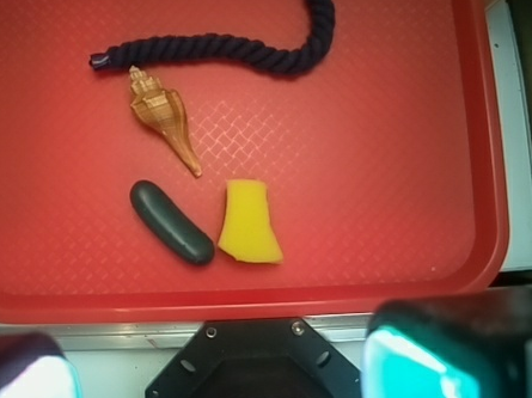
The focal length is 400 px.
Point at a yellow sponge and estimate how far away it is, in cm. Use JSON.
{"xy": [250, 221], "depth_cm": 27.3}
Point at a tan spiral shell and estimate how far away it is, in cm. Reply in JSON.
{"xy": [161, 118], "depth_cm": 27.3}
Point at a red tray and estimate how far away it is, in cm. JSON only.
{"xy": [413, 203], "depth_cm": 28.8}
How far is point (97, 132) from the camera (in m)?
0.29
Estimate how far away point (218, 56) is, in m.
0.29
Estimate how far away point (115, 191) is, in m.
0.28
